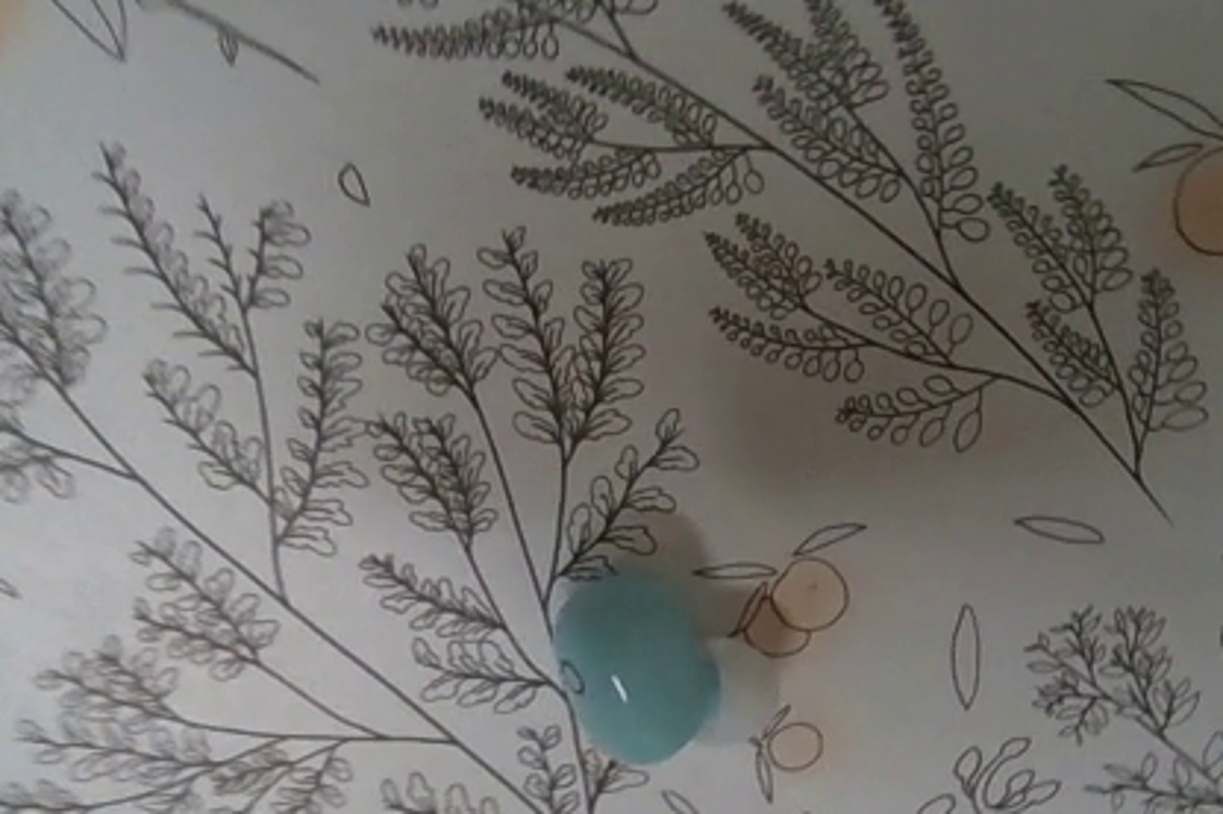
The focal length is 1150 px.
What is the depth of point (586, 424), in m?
0.126
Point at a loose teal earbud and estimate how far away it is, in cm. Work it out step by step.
Location: (636, 668)
Edge pixels: (603, 572), (671, 756)
Size in pixels = √((671 - 603)² + (756 - 572)²) = 196 px
True size ≈ 2.2 cm
Distance from the camera = focal length × true size / size in pixels = 1150 × 2.2 / 196 = 12.9 cm
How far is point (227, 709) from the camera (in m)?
0.136
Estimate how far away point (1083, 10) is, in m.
0.113
